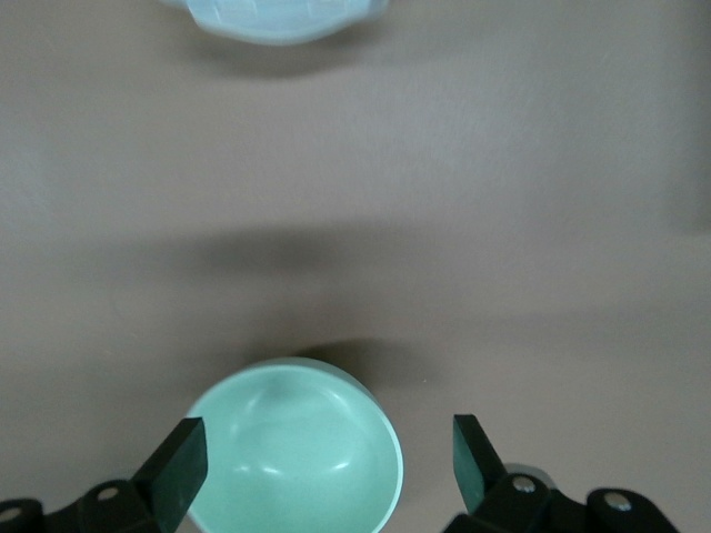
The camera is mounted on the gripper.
(1) Work out how far the point at (578,76) is from the camera's viewpoint.
A. 0.249 meters
B. 0.401 meters
C. 0.647 meters
Solution: A
(2) In this picture, how far from the camera is the point at (54,197)?
A. 0.073 meters
B. 0.264 meters
C. 0.505 meters
D. 0.139 meters
Solution: B
(3) Please report the distance between the lens and the point at (307,391).
A. 0.279 meters
B. 0.180 meters
Solution: A
(4) What's the camera's distance to the point at (256,134)?
A. 0.257 meters
B. 0.132 meters
C. 0.497 meters
Solution: A
(5) What's the camera's distance to the point at (119,148)?
A. 0.258 meters
B. 0.429 meters
Solution: A
(6) At what distance from the camera does the point at (102,104) appear?
A. 0.254 meters
B. 0.137 meters
Solution: A
